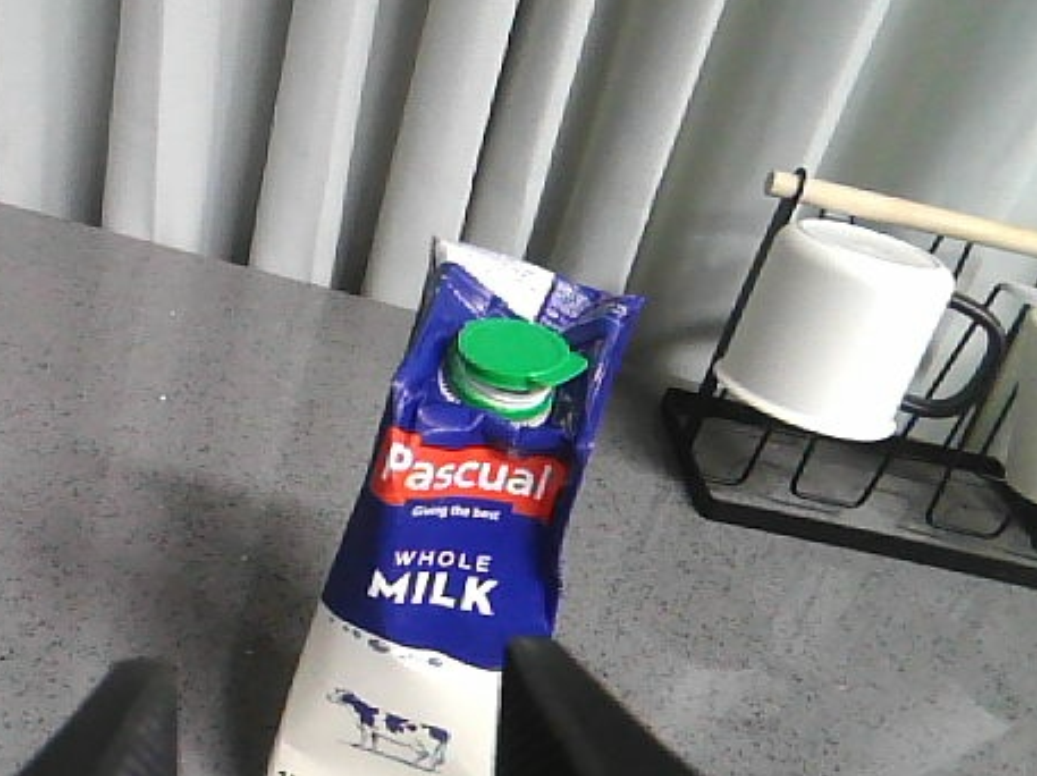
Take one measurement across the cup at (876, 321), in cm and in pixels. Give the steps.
Actual size: about 10.1 cm
Endpoints: (824, 435), (912, 245)
Size in pixels = sqrt((912 - 824)^2 + (435 - 245)^2) = 209 px
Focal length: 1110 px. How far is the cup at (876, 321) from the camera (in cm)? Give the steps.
Depth = focal length * actual size / size in pixels = 1110 * 10.1 / 209 = 53.6 cm
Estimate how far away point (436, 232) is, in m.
0.734
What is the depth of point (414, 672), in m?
0.318
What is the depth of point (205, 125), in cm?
73.0
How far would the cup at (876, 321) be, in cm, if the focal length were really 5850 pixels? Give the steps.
Depth = focal length * actual size / size in pixels = 5850 * 10.1 / 209 = 282.7 cm
